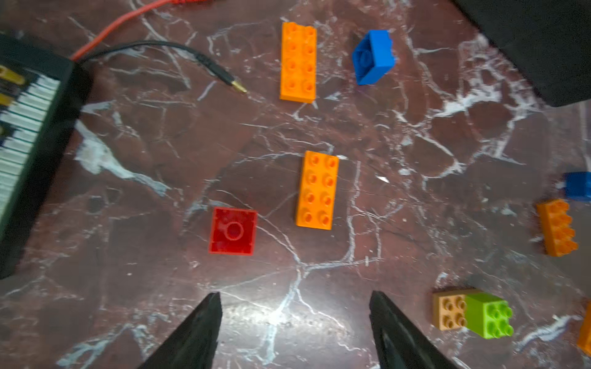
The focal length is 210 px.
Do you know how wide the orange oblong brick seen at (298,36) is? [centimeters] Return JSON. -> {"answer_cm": 3.2}
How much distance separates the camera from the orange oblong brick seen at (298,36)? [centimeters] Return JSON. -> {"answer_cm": 18.8}
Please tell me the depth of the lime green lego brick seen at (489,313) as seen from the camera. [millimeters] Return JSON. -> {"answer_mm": 201}
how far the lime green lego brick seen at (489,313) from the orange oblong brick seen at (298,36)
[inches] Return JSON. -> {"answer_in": 12.1}
